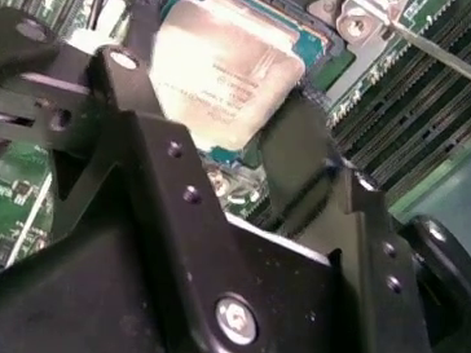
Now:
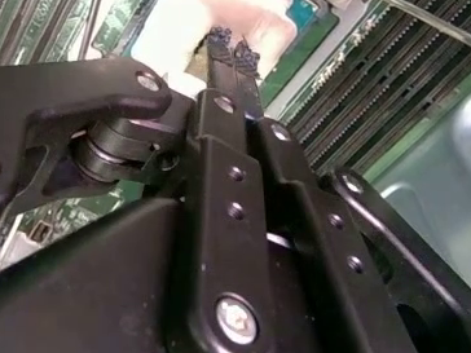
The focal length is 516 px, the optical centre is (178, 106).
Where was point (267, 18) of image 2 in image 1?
[271, 55]
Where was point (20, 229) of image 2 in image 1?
hidden
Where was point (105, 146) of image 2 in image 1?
moved
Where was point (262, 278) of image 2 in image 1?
on the gripper
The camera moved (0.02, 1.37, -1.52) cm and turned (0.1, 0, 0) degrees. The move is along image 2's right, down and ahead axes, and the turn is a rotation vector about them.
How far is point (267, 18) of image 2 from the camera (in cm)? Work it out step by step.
Same point in image 1: (271, 55)
Lens distortion: small
Without the rotation = (271, 55) rotated by (-0.1, 0, 0) degrees = (271, 56)
Disparity in y = 56 - 18 = 38 px
Pixels from centre = 56 - 106 = -50 px
Depth = (focal length * move down - pixels from centre * move ahead) / disparity = (516 * 1.37 - (-50) * (-1.52)) / 38 = (706.92 - 76) / 38 = 630.92 / 38 = 16.6 cm
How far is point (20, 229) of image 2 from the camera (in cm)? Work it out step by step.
Same point in image 1: hidden, so can't triangulate
Depth by eye: about 22.4 cm
